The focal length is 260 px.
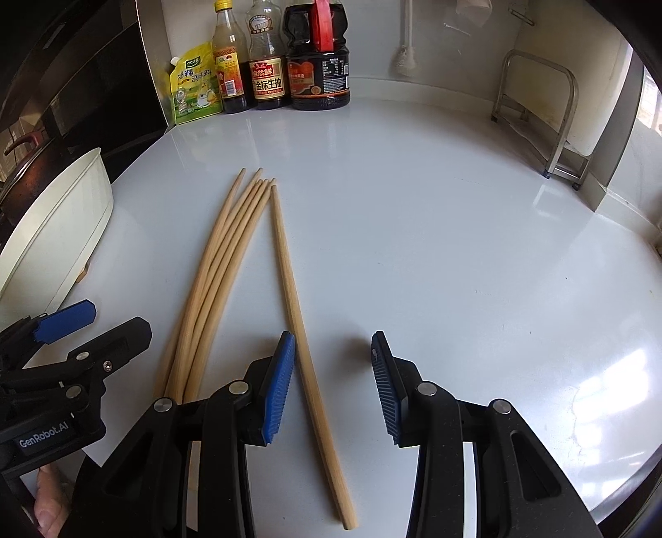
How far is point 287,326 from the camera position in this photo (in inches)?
5.44

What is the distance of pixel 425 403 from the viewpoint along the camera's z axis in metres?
0.070

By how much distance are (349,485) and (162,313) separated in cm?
15.3

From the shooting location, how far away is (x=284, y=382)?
0.098 m

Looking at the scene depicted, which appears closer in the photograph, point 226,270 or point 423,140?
point 226,270

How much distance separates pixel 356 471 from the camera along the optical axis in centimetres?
9.4

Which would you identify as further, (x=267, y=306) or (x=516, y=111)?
(x=516, y=111)

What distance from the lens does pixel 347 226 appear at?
0.591 ft

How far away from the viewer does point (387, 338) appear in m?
0.132

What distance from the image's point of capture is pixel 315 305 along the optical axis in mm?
145

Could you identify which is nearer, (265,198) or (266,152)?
(265,198)

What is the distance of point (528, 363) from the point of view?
0.115 metres

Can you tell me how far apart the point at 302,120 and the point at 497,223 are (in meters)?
0.293

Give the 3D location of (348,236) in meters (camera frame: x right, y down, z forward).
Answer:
(0.011, -0.032, 0.174)

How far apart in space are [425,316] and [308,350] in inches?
2.69

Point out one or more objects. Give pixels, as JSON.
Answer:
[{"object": "metal rack", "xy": [538, 111]}, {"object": "pot", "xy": [27, 175]}]

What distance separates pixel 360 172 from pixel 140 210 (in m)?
0.244

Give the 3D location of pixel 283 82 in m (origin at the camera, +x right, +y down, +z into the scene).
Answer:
(-0.083, -0.339, 0.328)
